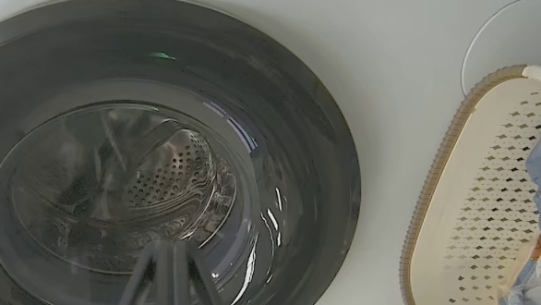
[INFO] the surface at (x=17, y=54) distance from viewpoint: 30.4 cm
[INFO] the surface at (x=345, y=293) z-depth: 58.9 cm
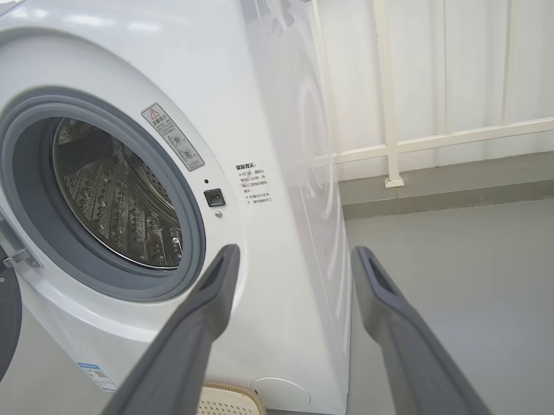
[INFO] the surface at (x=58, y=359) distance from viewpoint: 80.7 cm
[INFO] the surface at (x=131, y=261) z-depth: 53.4 cm
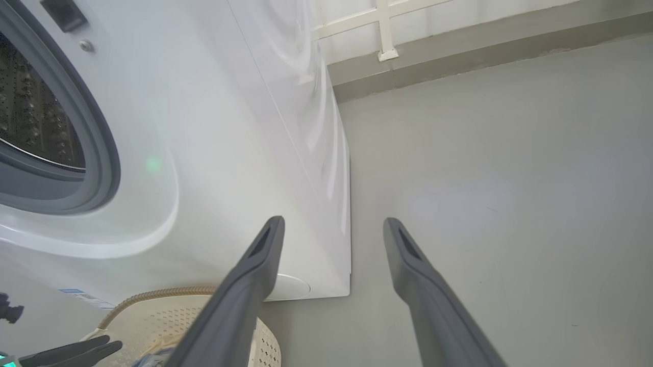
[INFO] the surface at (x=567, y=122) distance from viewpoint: 54.9 cm
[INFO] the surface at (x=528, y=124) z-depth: 58.1 cm
